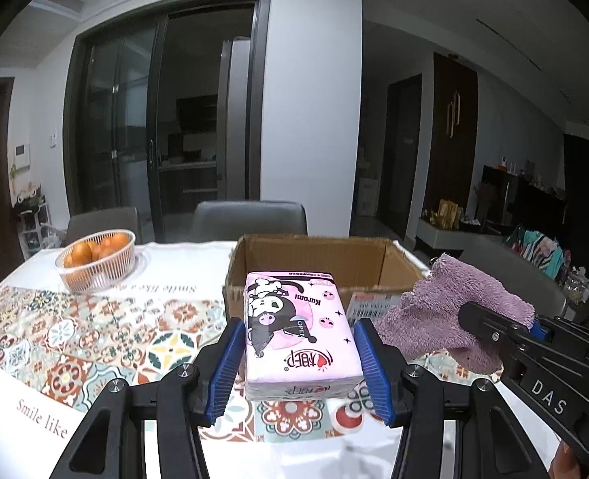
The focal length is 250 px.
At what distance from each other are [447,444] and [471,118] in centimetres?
305.7

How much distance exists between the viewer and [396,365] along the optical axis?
7.3cm

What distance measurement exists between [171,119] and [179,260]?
3.318m

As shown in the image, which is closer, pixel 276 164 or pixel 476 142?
pixel 276 164

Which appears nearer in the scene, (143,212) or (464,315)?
(464,315)

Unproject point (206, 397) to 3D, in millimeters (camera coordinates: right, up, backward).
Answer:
(-27, -47, -60)

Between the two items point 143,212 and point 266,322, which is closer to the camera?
point 266,322

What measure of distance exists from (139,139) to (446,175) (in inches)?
111.82

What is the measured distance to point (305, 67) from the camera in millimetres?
1227

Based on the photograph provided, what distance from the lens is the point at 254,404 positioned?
255 mm

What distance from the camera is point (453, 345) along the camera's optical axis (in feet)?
0.414

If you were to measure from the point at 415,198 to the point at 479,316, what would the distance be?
2.823 m

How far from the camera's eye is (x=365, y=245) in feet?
1.235

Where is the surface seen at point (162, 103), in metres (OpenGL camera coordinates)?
(-1.894, 2.009, -2.855)

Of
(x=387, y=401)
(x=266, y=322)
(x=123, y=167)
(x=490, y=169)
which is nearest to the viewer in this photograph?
(x=387, y=401)

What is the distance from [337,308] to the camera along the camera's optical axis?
0.373 ft

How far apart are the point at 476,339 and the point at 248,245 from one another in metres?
0.316

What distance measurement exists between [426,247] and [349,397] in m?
2.485

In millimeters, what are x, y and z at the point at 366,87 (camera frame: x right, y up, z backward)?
(1059, 2332, -3161)

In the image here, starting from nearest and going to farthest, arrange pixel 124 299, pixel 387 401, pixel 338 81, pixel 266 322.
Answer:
1. pixel 387 401
2. pixel 266 322
3. pixel 124 299
4. pixel 338 81

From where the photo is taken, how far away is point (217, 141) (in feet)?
5.205

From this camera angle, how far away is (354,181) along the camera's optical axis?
1.516 m

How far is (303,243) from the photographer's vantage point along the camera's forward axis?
0.372m
